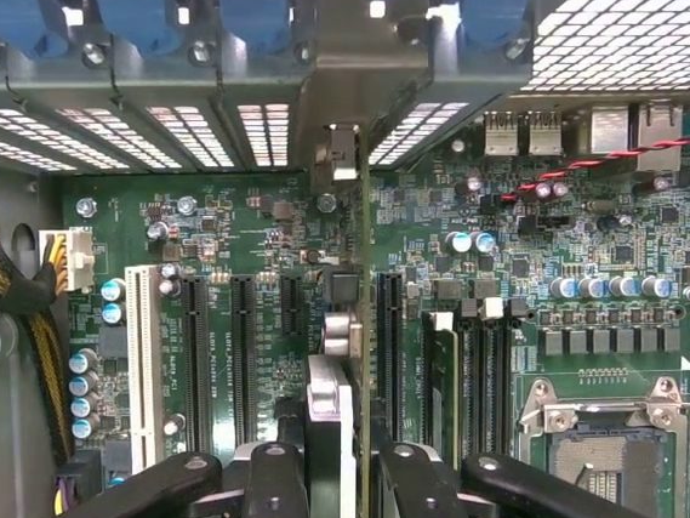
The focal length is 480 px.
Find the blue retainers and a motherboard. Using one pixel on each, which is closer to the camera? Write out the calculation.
Blue retainers: at (255, 11), depth ≈ 8.0 cm
Motherboard: at (519, 248), depth ≈ 20.5 cm
Compare the depths: 8.0 < 20.5
Closer: blue retainers
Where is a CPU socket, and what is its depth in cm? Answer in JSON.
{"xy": [605, 443], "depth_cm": 20.7}
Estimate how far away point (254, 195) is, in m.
0.201
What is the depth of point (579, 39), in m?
0.125
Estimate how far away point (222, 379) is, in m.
0.203
